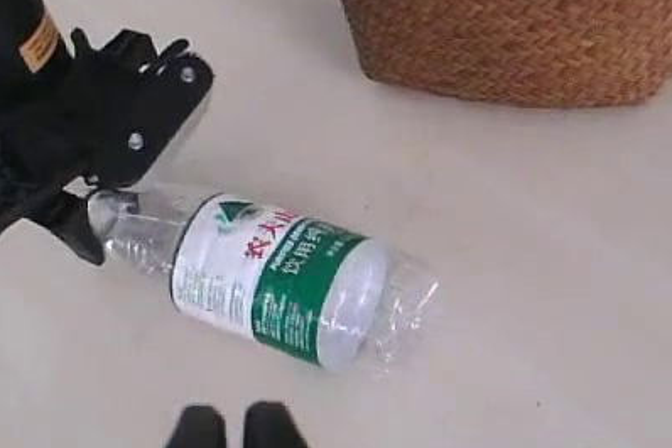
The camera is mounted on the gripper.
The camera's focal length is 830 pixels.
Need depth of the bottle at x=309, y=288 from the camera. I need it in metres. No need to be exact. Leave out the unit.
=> 0.38
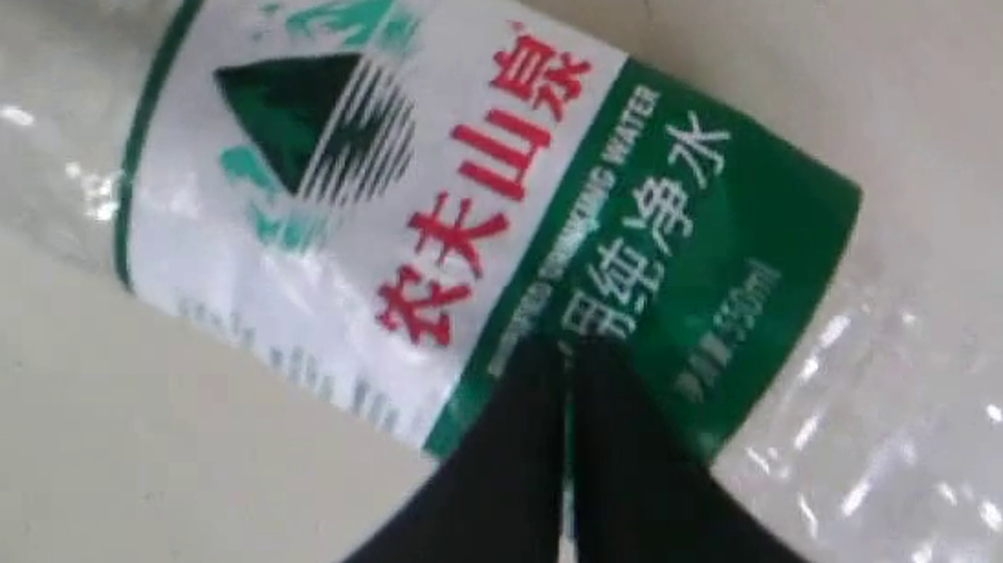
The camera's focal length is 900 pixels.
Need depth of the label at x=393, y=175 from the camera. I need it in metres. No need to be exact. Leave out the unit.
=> 0.11
